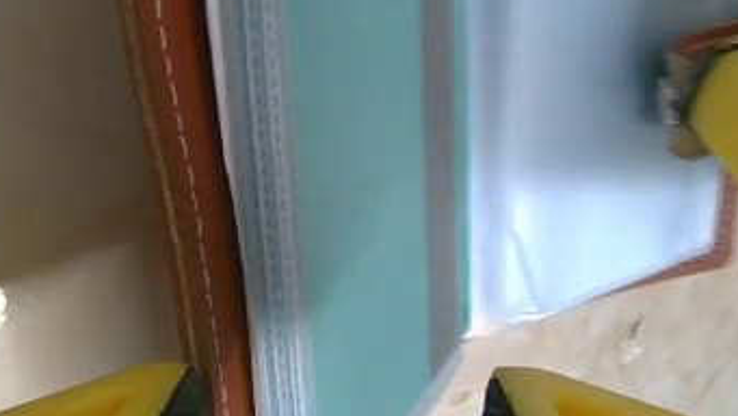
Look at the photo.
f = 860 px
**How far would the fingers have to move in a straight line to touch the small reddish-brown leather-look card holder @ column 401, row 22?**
4.9 centimeters

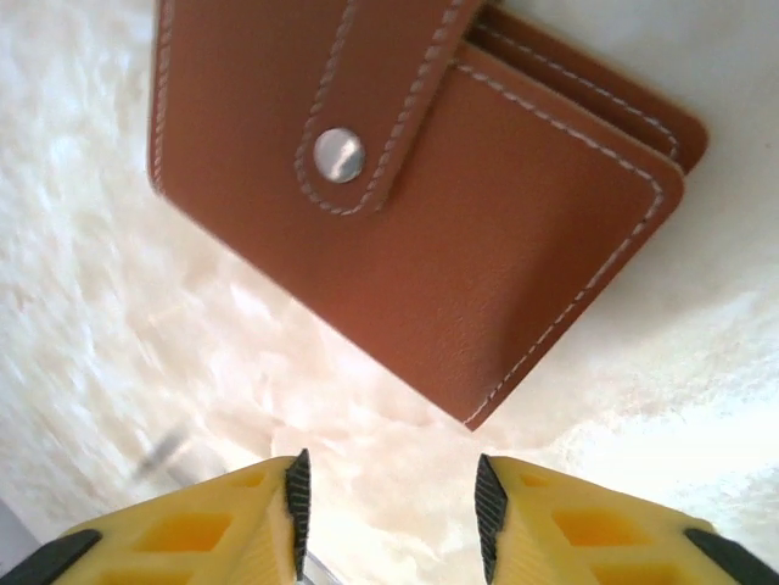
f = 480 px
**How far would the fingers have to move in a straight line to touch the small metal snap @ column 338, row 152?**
6.4 centimeters

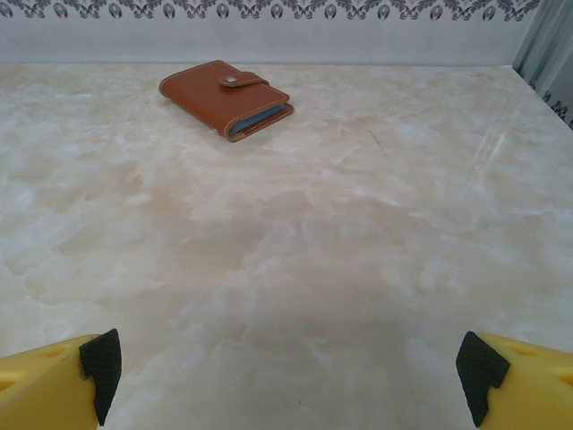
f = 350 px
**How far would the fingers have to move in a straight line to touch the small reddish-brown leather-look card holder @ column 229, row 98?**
25.8 centimeters

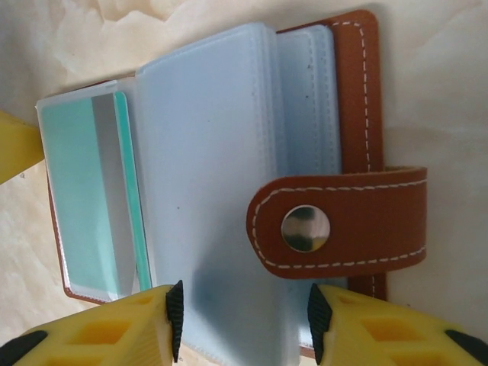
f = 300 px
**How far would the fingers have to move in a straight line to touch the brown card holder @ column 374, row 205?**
5.0 centimeters

